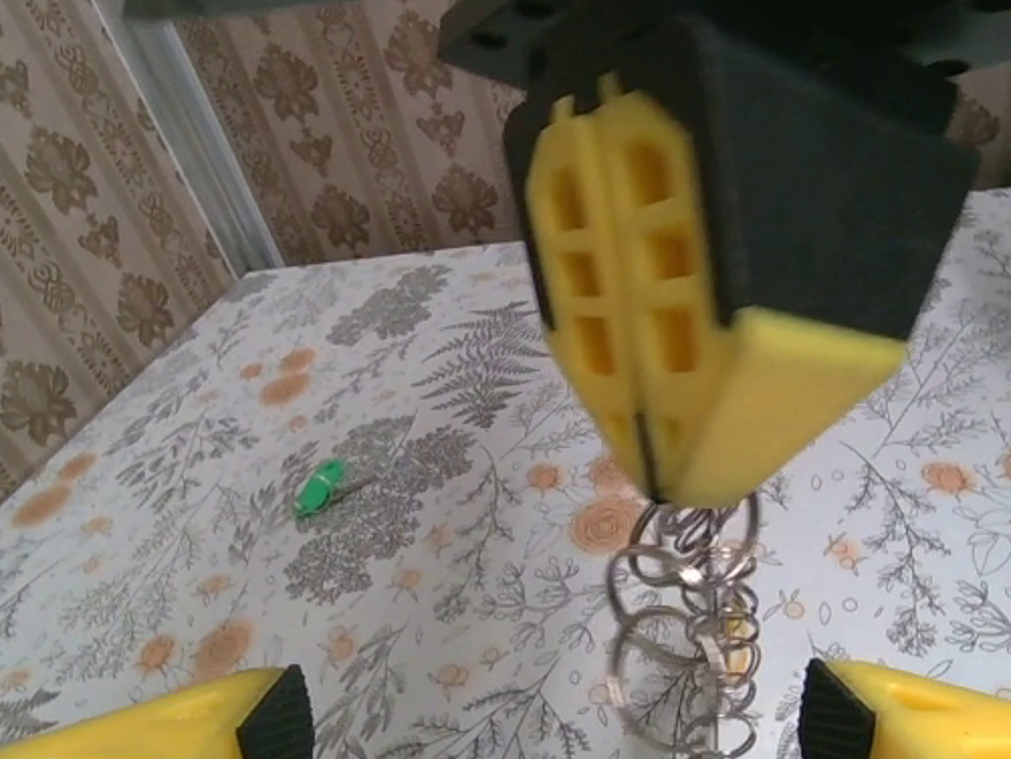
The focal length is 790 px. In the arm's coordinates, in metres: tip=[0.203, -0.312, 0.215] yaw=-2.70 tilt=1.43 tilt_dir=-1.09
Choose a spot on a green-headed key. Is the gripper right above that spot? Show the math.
Green-headed key: pixel (317, 487)
Where the gripper would land: below the picture
Error right in the picture ≈ -0.189 m
Error up in the picture ≈ 0.305 m
Picture right, in the arm's axes = (cos(yaw), sin(yaw)) = (cos(-2.70), sin(-2.70)) = (-0.904, -0.427)
Picture up, in the arm's axes = (-sin(yaw), cos(yaw)) = (0.427, -0.904)
Move = error right * picture right + error up * picture up = -0.189 * (-0.904, -0.427) + 0.305 * (0.427, -0.904) = (0.301, -0.195) m
Goal = tip + move = (0.203, -0.312) + (0.301, -0.195) = (0.504, -0.507) m
Distance to move = sqrt(0.301^2 + (-0.195)^2) = 0.359 m
Lined up (within 0.02 m)? 0.359 >= 0.02, so no
